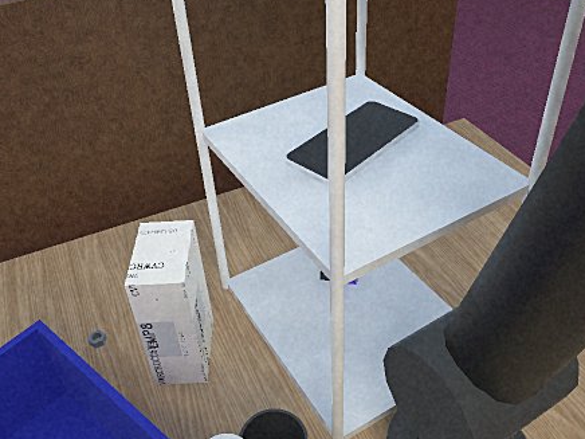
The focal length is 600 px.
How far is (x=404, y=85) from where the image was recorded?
112.6 centimetres

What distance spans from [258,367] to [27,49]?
529mm

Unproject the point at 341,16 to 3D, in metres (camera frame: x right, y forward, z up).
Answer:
(0.028, 0.340, 0.117)

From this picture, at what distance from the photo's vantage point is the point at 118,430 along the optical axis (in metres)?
0.634

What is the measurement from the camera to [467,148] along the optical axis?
61.9cm

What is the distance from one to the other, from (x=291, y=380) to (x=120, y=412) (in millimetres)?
218

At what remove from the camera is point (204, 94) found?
3.147 feet

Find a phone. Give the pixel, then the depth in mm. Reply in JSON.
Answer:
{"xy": [362, 141], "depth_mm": 623}

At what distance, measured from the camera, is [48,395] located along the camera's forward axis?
70.3cm

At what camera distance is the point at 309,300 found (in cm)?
80.3

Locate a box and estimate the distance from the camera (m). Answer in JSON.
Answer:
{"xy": [171, 301], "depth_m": 0.631}

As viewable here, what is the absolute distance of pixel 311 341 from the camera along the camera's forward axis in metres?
0.753

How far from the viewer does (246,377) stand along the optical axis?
731 mm

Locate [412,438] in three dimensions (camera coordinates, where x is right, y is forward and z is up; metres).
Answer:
(0.122, 0.629, -0.222)
